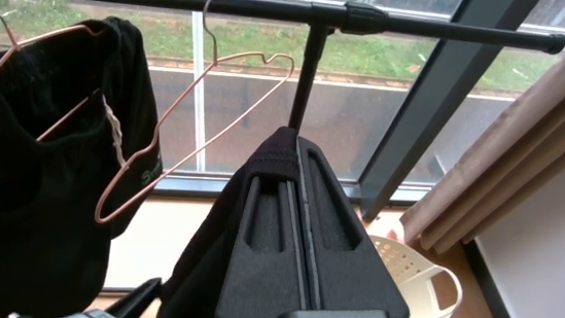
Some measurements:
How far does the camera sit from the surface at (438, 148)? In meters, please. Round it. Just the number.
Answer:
1.3
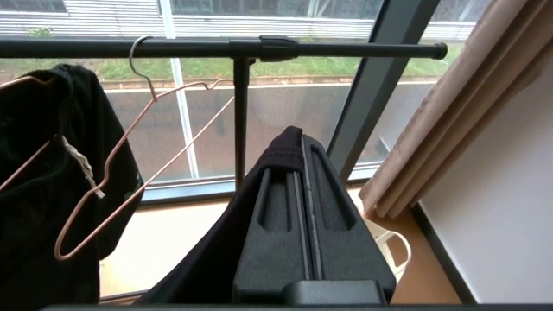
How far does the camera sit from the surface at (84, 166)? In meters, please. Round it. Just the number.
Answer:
0.5
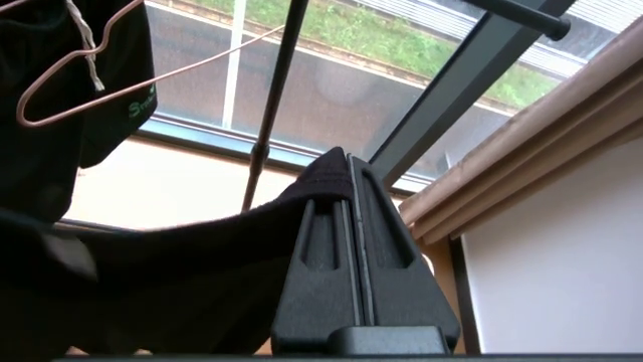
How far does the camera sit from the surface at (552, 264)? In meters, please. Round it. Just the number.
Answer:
1.0
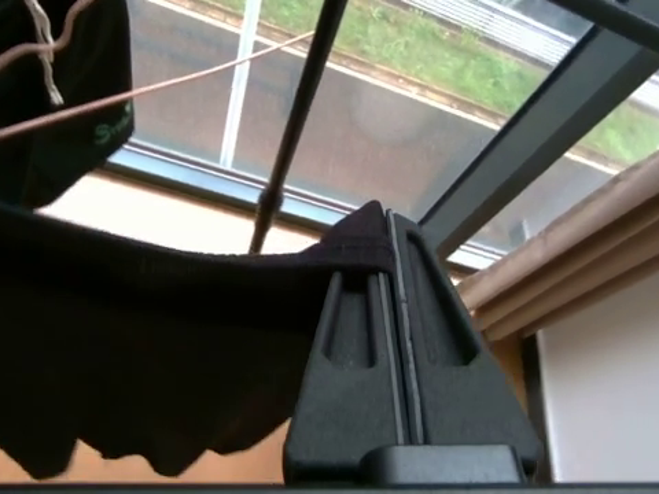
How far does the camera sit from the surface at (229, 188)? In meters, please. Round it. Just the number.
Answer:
1.4
